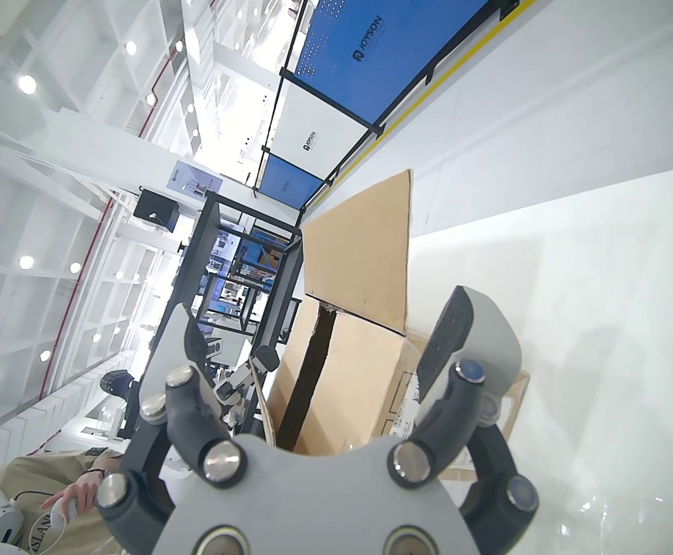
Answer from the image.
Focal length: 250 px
Find the depth of pixel x=480, y=34. 158 centimetres.
Of pixel x=378, y=116 and pixel x=469, y=325, which lies nearer to the camera? Pixel x=469, y=325.
Of pixel x=516, y=141 and pixel x=536, y=261, which sits deeper in the scene? Pixel x=516, y=141.
Who is nearer to the camera, pixel x=455, y=364 or pixel x=414, y=409? Pixel x=455, y=364.
